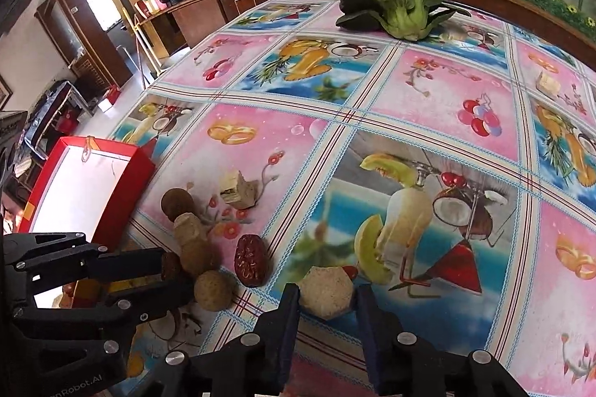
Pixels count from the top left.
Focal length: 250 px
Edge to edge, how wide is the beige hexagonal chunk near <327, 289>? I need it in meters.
Maybe 0.023 meters.
